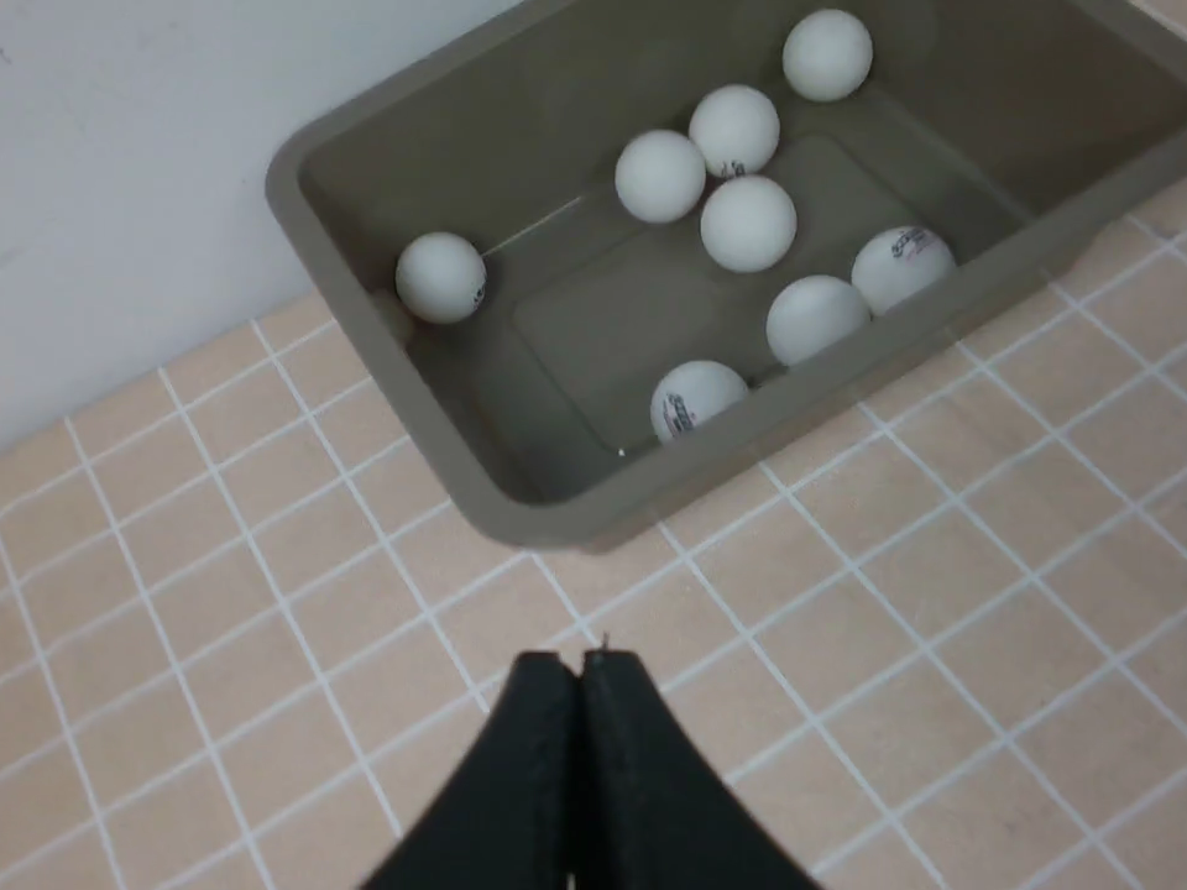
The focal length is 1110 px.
the ball near (747, 224) measured width: 4 cm
which nearer the box near (524, 512) or the ball near (747, 224): the box
d(the ball near (747, 224), the box near (524, 512)): 19 cm
